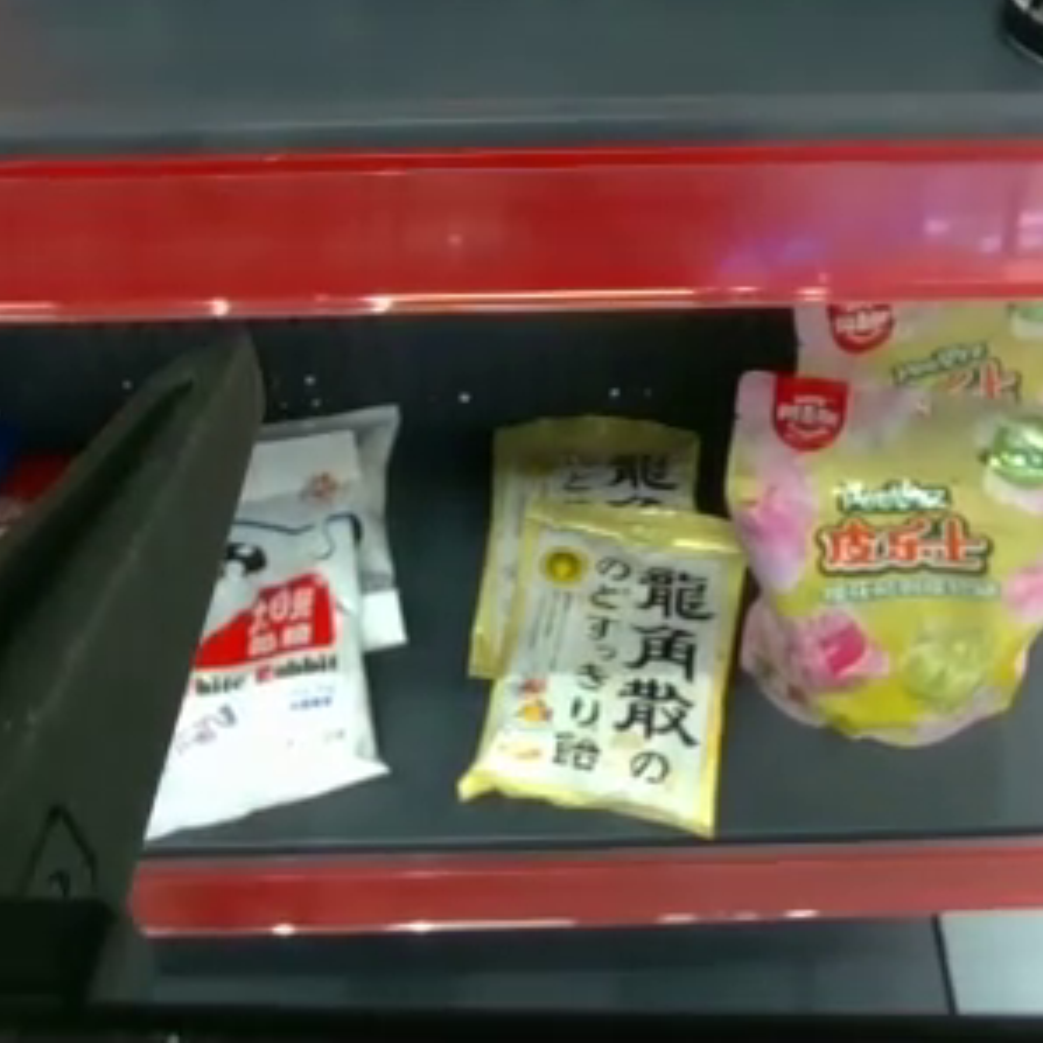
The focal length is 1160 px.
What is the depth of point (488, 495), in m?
0.72
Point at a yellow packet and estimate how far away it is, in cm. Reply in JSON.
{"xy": [628, 642], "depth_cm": 62.6}
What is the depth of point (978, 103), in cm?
27.0
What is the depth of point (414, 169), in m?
0.26
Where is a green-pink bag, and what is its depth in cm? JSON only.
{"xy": [925, 554], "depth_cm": 54.4}
